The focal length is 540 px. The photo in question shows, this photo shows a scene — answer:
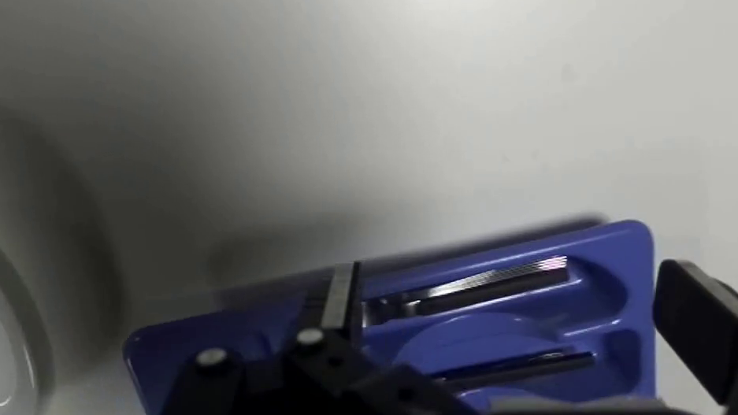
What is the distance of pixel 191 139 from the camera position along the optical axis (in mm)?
342

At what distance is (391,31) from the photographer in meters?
0.332

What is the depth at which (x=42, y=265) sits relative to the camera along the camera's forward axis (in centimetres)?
35.8

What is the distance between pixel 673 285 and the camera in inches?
5.76

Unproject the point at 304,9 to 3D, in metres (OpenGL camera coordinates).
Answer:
(-0.038, 0.117, -0.325)

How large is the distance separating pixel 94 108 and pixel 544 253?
0.289 meters

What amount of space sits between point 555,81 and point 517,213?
0.092 meters

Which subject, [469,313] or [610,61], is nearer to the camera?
[610,61]

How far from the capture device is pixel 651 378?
377 mm

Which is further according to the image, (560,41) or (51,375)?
(51,375)

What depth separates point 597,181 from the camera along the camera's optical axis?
37.1 cm

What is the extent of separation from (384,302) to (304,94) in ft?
0.490

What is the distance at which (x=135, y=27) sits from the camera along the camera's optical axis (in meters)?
0.322

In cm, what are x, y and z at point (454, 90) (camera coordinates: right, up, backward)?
(5.5, 7.5, -34.5)

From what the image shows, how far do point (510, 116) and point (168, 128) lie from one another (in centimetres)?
21.7

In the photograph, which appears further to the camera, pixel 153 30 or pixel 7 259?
pixel 7 259

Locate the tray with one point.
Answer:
(489, 331)

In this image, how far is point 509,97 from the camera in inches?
13.74
